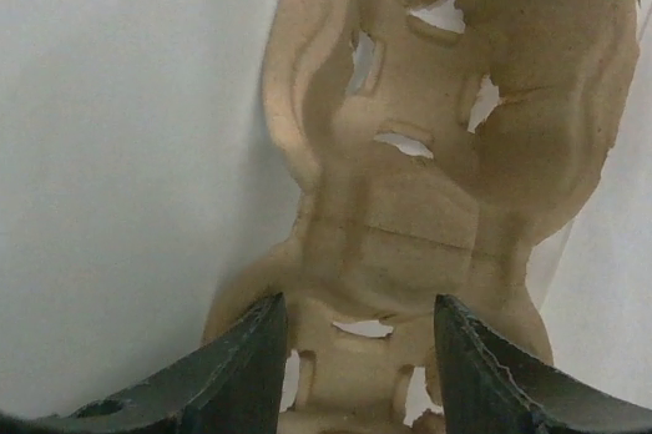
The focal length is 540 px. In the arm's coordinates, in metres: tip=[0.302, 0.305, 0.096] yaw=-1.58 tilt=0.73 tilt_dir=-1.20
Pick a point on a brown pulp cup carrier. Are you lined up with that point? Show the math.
Brown pulp cup carrier: at (439, 192)
Spot straight below the gripper: (350, 297)
Offset right in the image ≈ 0.030 m
Offset up in the image ≈ 0.025 m
Image right, in the arm's axes = (cos(yaw), sin(yaw)) = (cos(-1.58), sin(-1.58)) = (-0.009, -1.000)
Image up, in the arm's axes = (-sin(yaw), cos(yaw)) = (1.000, -0.009)
Move = offset right × image right + offset up × image up = 0.030 × (-0.009, -1.000) + 0.025 × (1.000, -0.009) = (0.025, -0.030) m
Target = tip + move = (0.302, 0.305) + (0.025, -0.030) = (0.327, 0.275) m
Distance to move = √(0.025² + (-0.030)²) = 0.039 m
Lined up (within 0.02 m)? 0.039 ≥ 0.02, so no
